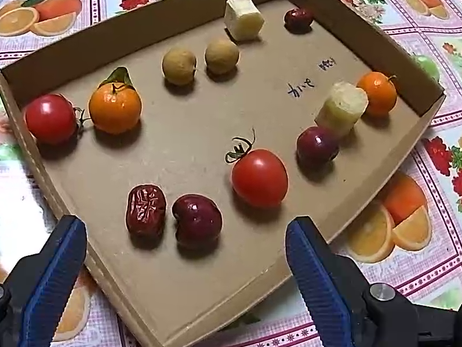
**Question:** Tell me the width of the wrinkly date in the real world. Tell me briefly.
**Answer:** Width-wise, the wrinkly date comes in at 0.021 m.

**Question:** I need to know which of the tomato at (x=50, y=117) and the shallow cardboard tray is farther from the camera. Use a full sentence.
**Answer:** Looking at the tomato at (x=50, y=117) and the shallow cardboard tray, the one further back is the tomato.

**Question:** For this image, determine the depth of the wrinkly date. Use a full sentence.
**Answer:** The camera's distance to the wrinkly date comes out to 0.194 m.

**Question:** Work out how long the wrinkly date is. Use a full sentence.
**Answer:** Measured end to end, the wrinkly date is approximately 0.030 m.

